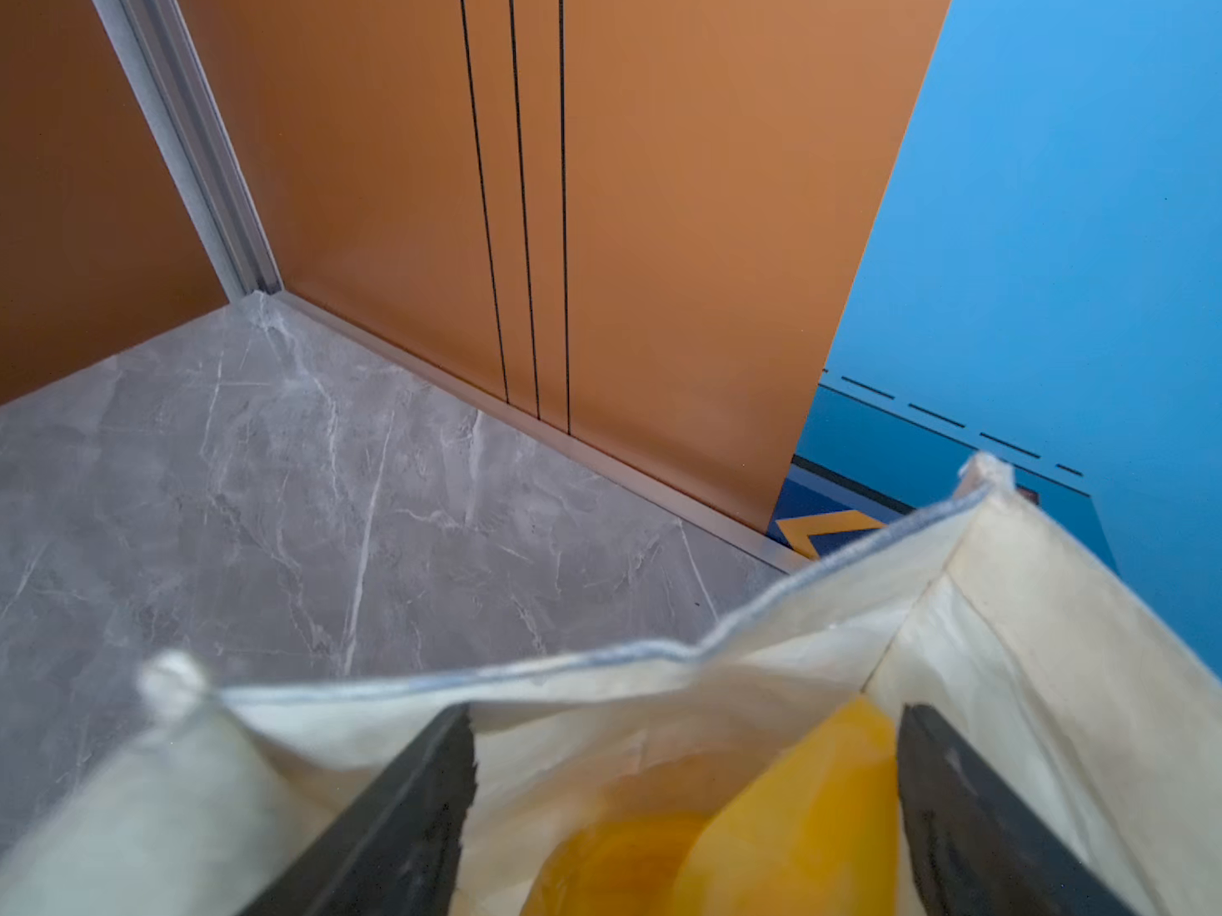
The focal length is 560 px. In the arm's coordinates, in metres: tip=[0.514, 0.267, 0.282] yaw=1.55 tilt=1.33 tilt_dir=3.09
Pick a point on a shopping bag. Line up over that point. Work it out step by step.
Shopping bag: at (965, 614)
Where the gripper would land: below the image
Error right in the image ≈ 0.063 m
Error up in the image ≈ 0.030 m
Image right, in the arm's axes = (cos(yaw), sin(yaw)) = (cos(1.55), sin(1.55)) = (0.021, 1.000)
Image up, in the arm's axes = (-sin(yaw), cos(yaw)) = (-1.000, 0.021)
Move = error right × image right + error up × image up = 0.063 × (0.021, 1.000) + 0.030 × (-1.000, 0.021) = (-0.029, 0.064) m
New position = tip + move = (0.514, 0.267) + (-0.029, 0.064) = (0.485, 0.331) m
Length of the move = √((-0.029)² + 0.064²) = 0.070 m
Already lined up (within 0.02 m)? 0.070 ≥ 0.02, so no
